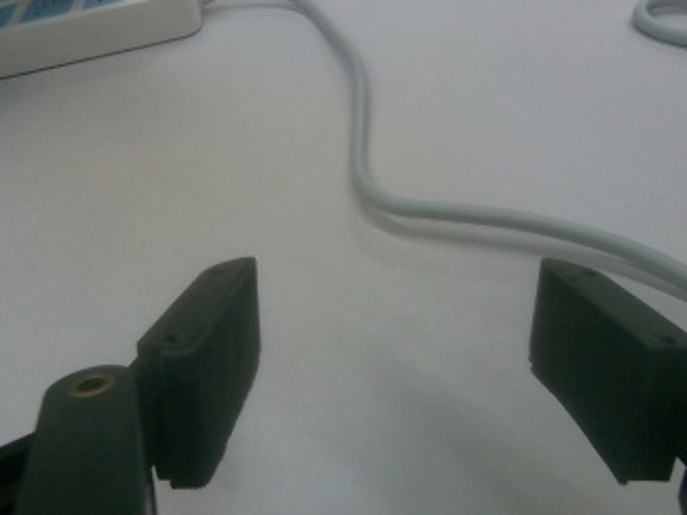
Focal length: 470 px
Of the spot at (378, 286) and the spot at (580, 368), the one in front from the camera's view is the spot at (580, 368).
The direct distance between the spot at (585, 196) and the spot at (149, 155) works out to 214 mm.
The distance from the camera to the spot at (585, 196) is 197 mm.
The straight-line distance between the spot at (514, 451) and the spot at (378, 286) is 75 mm.
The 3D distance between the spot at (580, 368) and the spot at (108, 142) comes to 260 mm.
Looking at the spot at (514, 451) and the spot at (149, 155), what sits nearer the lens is the spot at (514, 451).
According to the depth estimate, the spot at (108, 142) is 260 mm from the camera.
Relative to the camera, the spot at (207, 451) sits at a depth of 74 mm.
